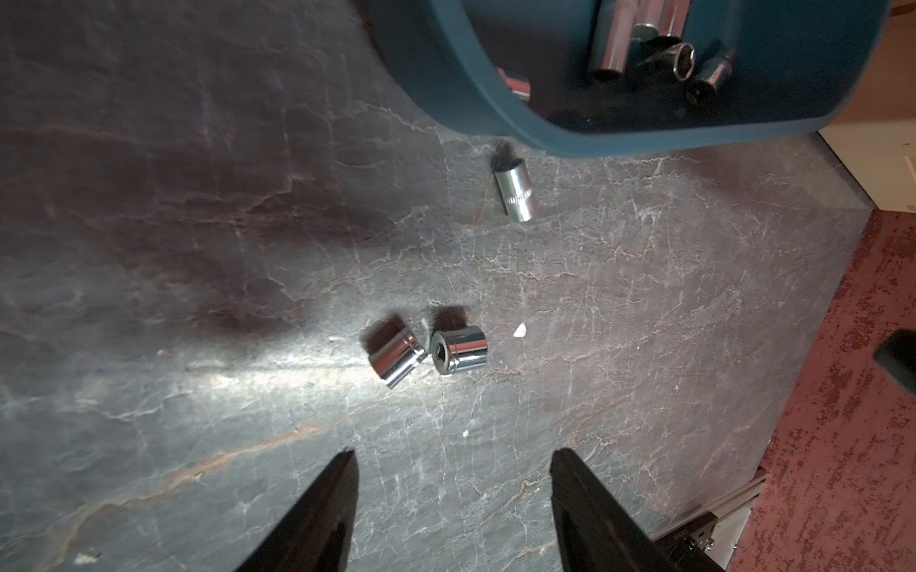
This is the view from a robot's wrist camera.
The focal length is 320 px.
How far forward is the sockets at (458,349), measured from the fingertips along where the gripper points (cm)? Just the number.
5.4
